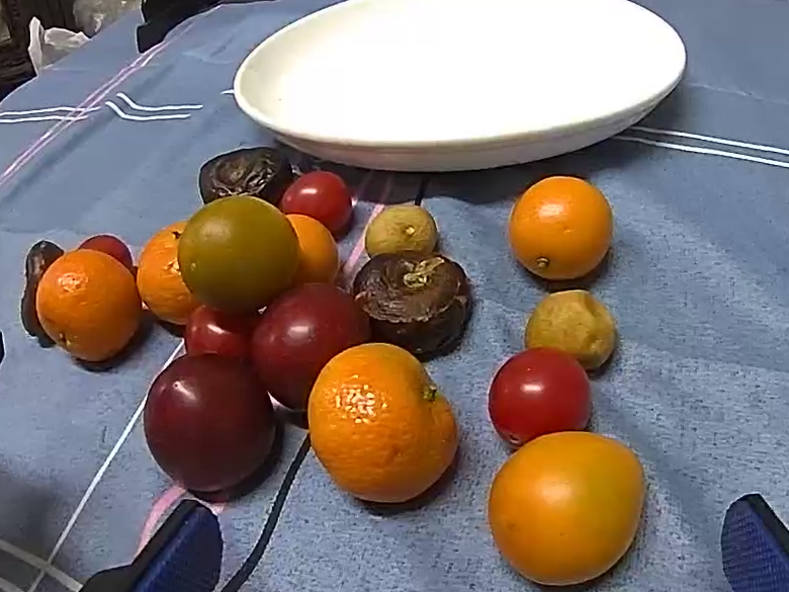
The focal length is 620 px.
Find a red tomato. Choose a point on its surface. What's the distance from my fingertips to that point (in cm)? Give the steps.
Where the fingertips would meet: pixel (480, 499), depth ≈ 12.9 cm
Red tomato: pixel (541, 390), depth ≈ 16.8 cm
Forward = object depth − fingertip depth = 16.8 − 12.9 = 3.9 cm
Right of the fingertips ≈ 1.7 cm
Down from the fingertips ≈ -1.9 cm
Straight-line distance = √(forward² + right² + down²) = √(3.9² + 1.7² + (-1.9)²) = 4.7 cm
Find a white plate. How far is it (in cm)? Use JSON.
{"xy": [491, 70], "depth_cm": 36.0}
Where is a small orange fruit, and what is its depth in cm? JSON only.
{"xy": [86, 293], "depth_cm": 20.0}
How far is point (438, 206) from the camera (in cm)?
26.3
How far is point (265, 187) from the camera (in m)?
0.272
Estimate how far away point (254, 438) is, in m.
0.170
